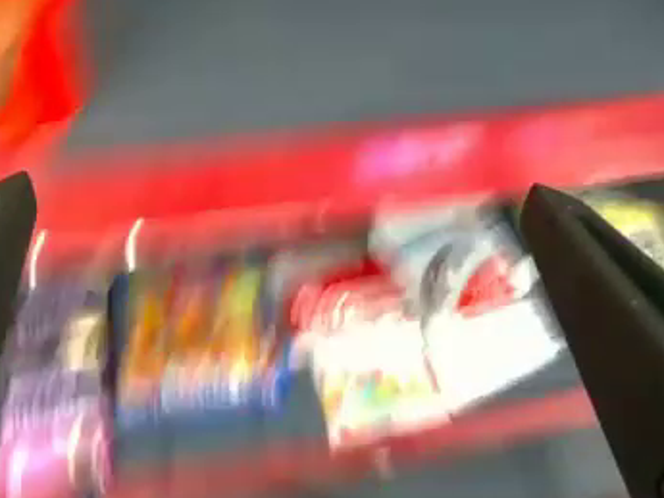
Of pixel (231, 195) and the packets near (237, 354), the one sitting further away is the packets near (237, 354).
Of pixel (176, 370) and pixel (478, 143), the one sitting further away is pixel (176, 370).
Of pixel (297, 266) and pixel (33, 356), the one sitting further away is pixel (297, 266).
Of pixel (270, 156) and pixel (218, 433), the one sitting further away is pixel (218, 433).
